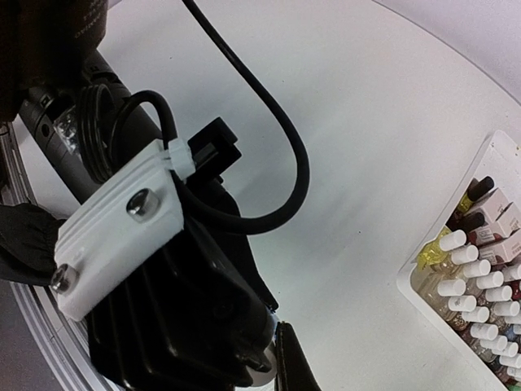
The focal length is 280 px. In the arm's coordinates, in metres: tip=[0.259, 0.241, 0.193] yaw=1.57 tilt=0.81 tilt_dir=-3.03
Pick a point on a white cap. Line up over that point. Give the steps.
White cap: at (453, 240)
Spot straight below the gripper: (252, 339)
Gap right in the picture ≈ 0.175 m
Gap up in the picture ≈ 0.048 m
Picture right, in the arm's axes = (cos(yaw), sin(yaw)) = (cos(1.57), sin(1.57)) = (0.001, 1.000)
Picture up, in the arm's axes = (-sin(yaw), cos(yaw)) = (-1.000, 0.001)
Move = gap right × picture right + gap up × picture up = 0.175 × (0.001, 1.000) + 0.048 × (-1.000, 0.001) = (-0.048, 0.175) m
New position = tip + move = (0.259, 0.241) + (-0.048, 0.175) = (0.211, 0.416) m
Distance to move = √((-0.048)² + 0.175²) = 0.181 m
Already lined up (within 0.02 m)? 0.181 ≥ 0.02, so no
